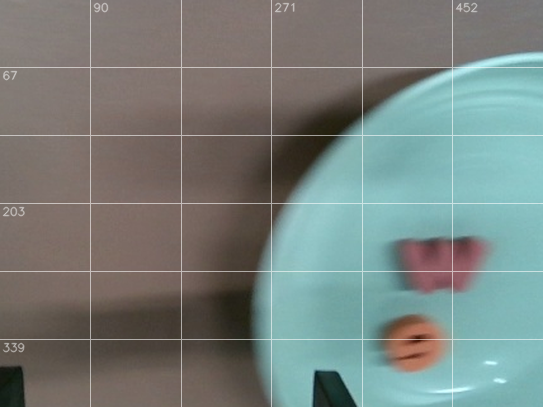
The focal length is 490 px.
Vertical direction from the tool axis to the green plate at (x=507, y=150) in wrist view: up
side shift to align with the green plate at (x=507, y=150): right: 13.6 cm
